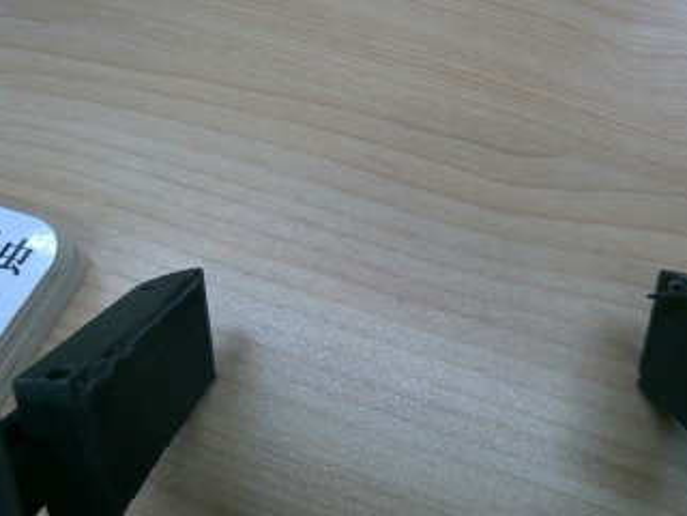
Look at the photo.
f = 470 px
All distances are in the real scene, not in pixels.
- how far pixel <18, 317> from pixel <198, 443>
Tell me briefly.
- distance from pixel <18, 317> to pixel <198, 443> is roughly 4.4 cm
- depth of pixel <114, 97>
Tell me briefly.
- By my estimate, pixel <114, 97> is 14.0 cm from the camera.
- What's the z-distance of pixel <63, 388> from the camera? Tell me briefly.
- The range from the camera to pixel <63, 388> is 5.6 cm.
